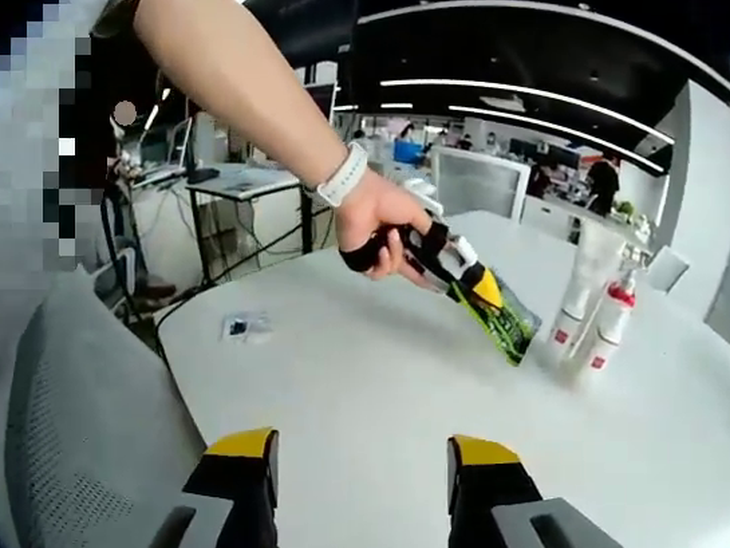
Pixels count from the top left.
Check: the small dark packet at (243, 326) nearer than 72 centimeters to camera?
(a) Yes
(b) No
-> a
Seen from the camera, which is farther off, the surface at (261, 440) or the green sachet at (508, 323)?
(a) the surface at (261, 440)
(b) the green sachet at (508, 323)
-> b
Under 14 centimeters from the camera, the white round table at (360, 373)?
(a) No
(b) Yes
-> a
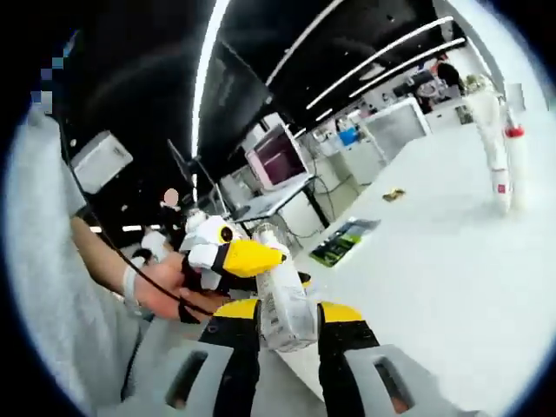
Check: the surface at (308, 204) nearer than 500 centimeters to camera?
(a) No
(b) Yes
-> b
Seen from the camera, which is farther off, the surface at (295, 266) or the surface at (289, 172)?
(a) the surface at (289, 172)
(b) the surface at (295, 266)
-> a
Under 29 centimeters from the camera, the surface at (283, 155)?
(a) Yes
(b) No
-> b
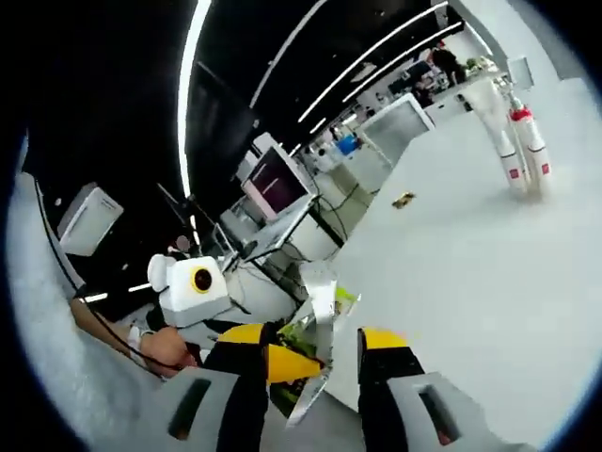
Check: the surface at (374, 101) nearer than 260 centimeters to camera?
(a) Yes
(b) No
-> b
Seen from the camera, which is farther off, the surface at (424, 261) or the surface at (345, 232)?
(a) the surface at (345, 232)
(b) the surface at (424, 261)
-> a
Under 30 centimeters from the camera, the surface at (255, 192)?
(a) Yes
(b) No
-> b
